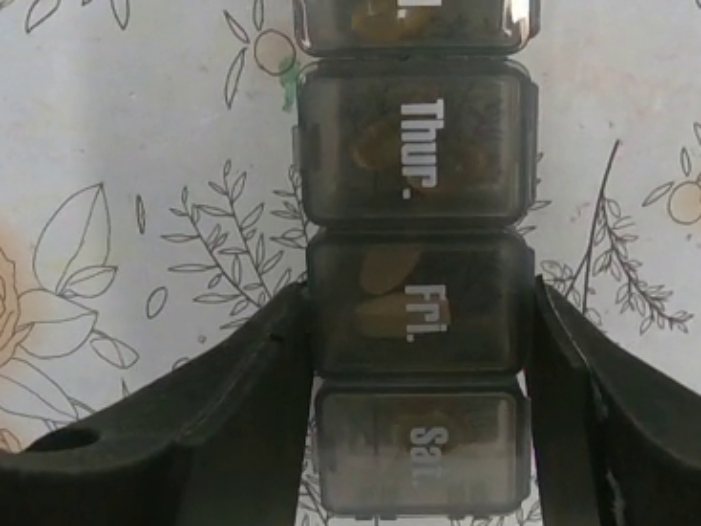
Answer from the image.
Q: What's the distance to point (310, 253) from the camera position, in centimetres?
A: 13.3 cm
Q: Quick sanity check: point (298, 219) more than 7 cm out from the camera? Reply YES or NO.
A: YES
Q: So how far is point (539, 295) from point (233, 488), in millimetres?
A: 67 mm
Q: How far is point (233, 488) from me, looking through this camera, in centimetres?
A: 8.9 cm
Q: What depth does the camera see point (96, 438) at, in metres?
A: 0.079 m
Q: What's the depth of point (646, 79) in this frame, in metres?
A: 0.138 m
